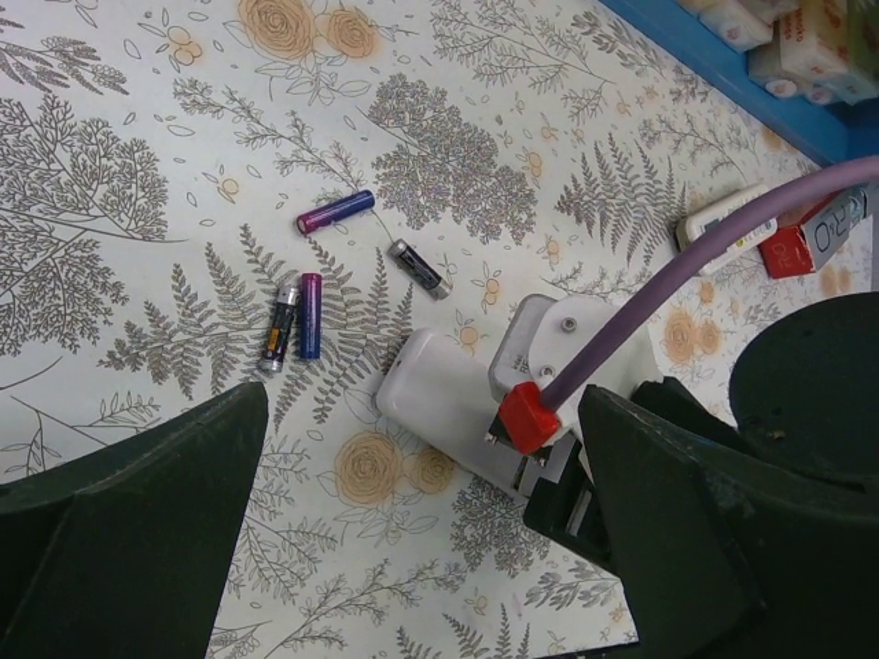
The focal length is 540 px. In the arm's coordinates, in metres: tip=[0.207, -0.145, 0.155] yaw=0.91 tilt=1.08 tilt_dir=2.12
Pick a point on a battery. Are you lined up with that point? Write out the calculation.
Battery: pixel (284, 302)
Going straight down, the gripper lands at: (268, 392)
Gap right in the picture: about 0.003 m
Gap up in the picture: about 0.043 m
Picture right, in the arm's axes = (cos(yaw), sin(yaw)) = (cos(0.91), sin(0.91)) = (0.614, 0.790)
Picture up, in the arm's axes = (-sin(yaw), cos(yaw)) = (-0.790, 0.614)
Move = gap right * picture right + gap up * picture up = 0.003 * (0.614, 0.790) + 0.043 * (-0.790, 0.614) = (-0.032, 0.029) m
Goal = tip + move = (0.207, -0.145) + (-0.032, 0.029) = (0.175, -0.116) m
Distance to move = sqrt((-0.032)^2 + 0.029^2) = 0.043 m
Lined up (within 0.02 m)? 0.043 >= 0.02, so no
